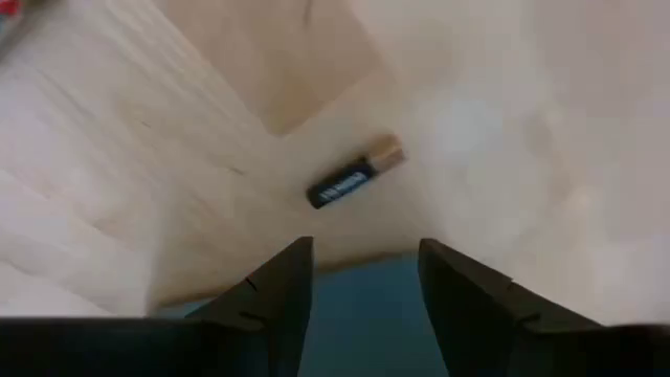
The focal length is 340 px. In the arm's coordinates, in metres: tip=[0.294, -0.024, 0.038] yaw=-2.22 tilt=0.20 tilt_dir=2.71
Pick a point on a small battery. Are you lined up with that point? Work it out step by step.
Small battery: pixel (384, 155)
Spot straight below the gripper: (359, 185)
Gap right in the image ≈ 0.010 m
Gap up in the image ≈ 0.013 m
Image right, in the arm's axes = (cos(yaw), sin(yaw)) = (cos(-2.22), sin(-2.22)) = (-0.605, -0.797)
Image up, in the arm's axes = (-sin(yaw), cos(yaw)) = (0.797, -0.605)
Move = gap right × image right + gap up × image up = 0.010 × (-0.605, -0.797) + 0.013 × (0.797, -0.605) = (0.004, -0.016) m
Target = tip + move = (0.294, -0.024) + (0.004, -0.016) = (0.298, -0.040) m
Distance to move = √(0.004² + (-0.016)²) = 0.016 m
Lined up (within 0.02 m)? 0.016 < 0.02, so yes
